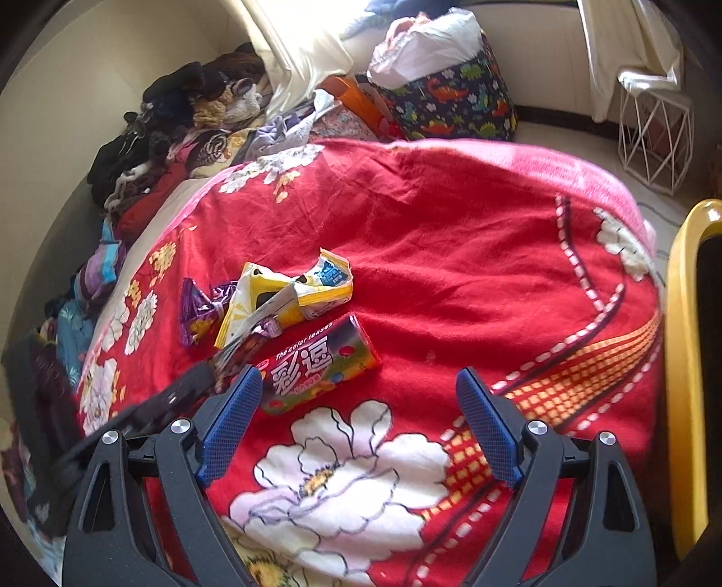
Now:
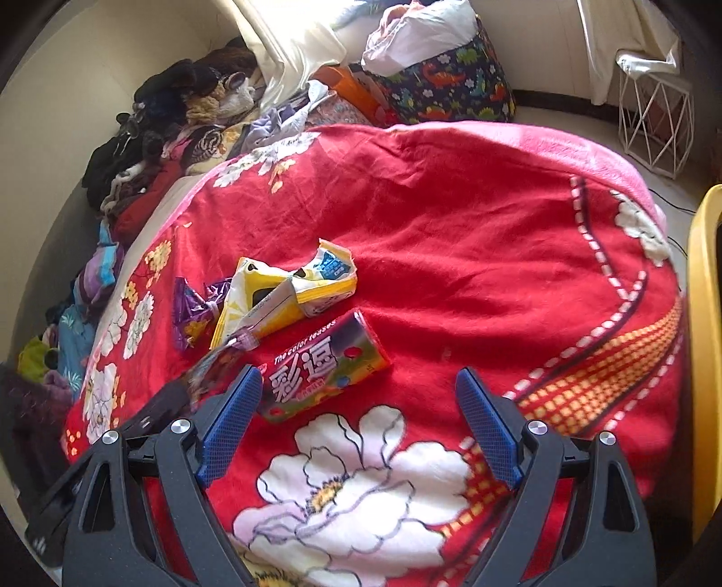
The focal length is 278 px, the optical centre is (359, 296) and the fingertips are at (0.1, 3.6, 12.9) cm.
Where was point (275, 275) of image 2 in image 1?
[278, 280]
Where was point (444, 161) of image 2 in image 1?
[439, 180]
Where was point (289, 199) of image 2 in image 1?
[294, 210]
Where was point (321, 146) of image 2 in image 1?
[324, 160]
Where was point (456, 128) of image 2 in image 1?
[453, 148]
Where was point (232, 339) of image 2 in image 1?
[236, 338]
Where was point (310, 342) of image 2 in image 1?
[308, 341]
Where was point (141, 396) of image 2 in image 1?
[142, 390]
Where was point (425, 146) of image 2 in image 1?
[421, 165]
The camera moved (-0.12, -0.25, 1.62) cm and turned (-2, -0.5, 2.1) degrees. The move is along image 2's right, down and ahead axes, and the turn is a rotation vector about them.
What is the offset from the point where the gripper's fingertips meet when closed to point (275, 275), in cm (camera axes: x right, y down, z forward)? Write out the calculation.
In image 1: (278, 280)
Lens distortion: small
Corrected for the turn = (278, 280) rotated by (2, 0.5, -2.1) degrees = (280, 273)
Shift in x = 280 − 275 = 5 px, too small to triangulate
Estimated depth ≈ 17.3 cm
Right of the camera ≈ -5.5 cm
Down from the camera ≈ -1.4 cm
From the fingertips = (right, down, depth) − fingertips = (-5.5, -1.4, 17.3) − (0.1, 3.6, 12.9) = (-5.6, -5.0, 4.4) cm
Between the fingers? no
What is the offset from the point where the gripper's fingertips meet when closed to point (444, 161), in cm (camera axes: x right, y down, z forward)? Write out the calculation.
In image 1: (439, 180)
Lens distortion: too large to triangulate
Estimated depth ≈ 17.2 cm
Right of the camera ≈ 6.0 cm
Down from the camera ≈ -9.5 cm
From the fingertips = (right, down, depth) − fingertips = (6.0, -9.5, 17.2) − (0.1, 3.6, 12.9) = (5.9, -13.1, 4.3) cm
Between the fingers? no
